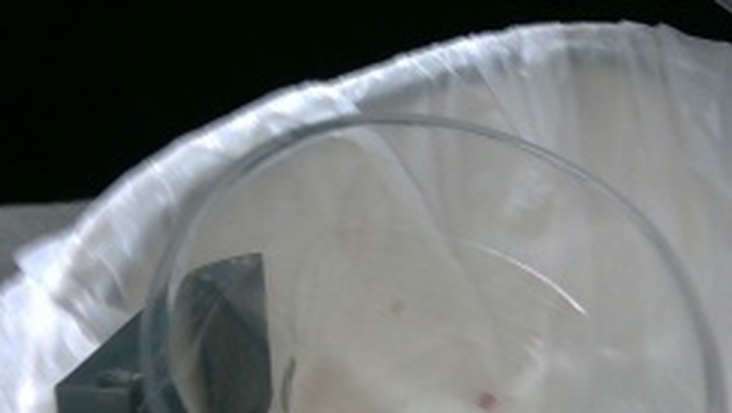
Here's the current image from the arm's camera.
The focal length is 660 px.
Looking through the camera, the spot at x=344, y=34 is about nine hundred twenty-one millimetres away.
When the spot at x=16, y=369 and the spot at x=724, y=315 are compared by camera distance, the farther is the spot at x=724, y=315.
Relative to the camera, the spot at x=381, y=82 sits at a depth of one hundred ninety-eight millimetres.
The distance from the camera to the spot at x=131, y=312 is one hundred fifty-nine millimetres.
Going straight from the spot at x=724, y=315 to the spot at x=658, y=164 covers fifty-seven millimetres.
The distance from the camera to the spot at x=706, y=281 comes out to two hundred seven millimetres.
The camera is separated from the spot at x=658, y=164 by two hundred five millimetres.
